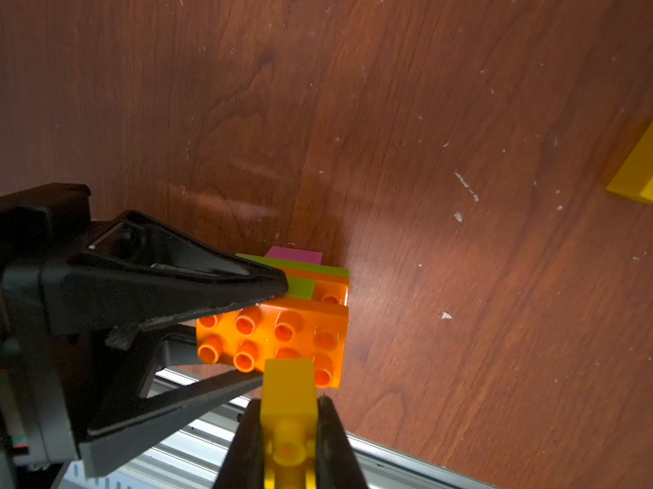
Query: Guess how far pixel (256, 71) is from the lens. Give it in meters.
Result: 0.153 meters
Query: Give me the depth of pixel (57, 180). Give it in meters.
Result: 0.173 meters
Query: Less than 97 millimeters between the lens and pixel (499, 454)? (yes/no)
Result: no
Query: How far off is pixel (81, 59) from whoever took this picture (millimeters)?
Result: 153 millimeters
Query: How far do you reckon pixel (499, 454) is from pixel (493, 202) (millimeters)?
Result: 164 millimeters
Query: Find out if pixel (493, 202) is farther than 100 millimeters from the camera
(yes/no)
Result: yes
